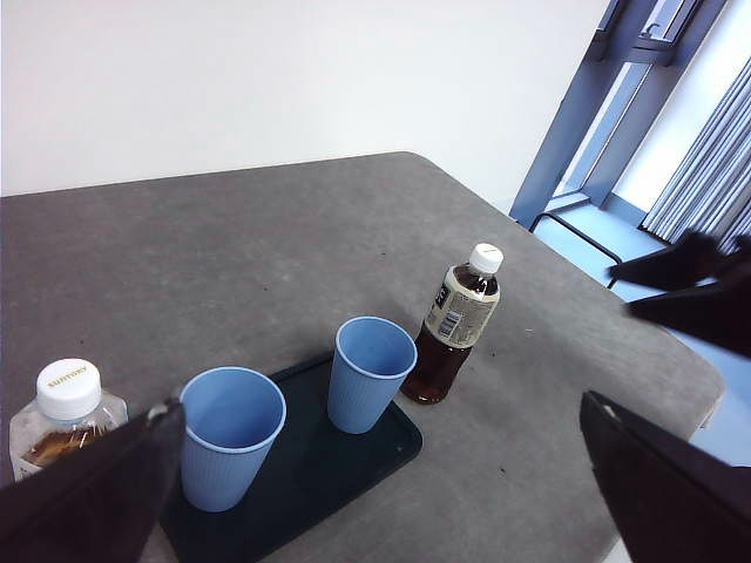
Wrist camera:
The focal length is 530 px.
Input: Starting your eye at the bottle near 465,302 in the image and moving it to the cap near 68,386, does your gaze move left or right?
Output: Left
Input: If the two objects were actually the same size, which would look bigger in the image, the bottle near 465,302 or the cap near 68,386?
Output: The cap
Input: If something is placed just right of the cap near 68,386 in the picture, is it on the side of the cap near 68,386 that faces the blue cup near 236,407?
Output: Yes
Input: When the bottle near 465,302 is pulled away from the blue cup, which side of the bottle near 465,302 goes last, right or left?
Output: Left
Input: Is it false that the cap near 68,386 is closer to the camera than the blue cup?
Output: No
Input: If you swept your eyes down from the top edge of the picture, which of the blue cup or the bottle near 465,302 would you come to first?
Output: The bottle
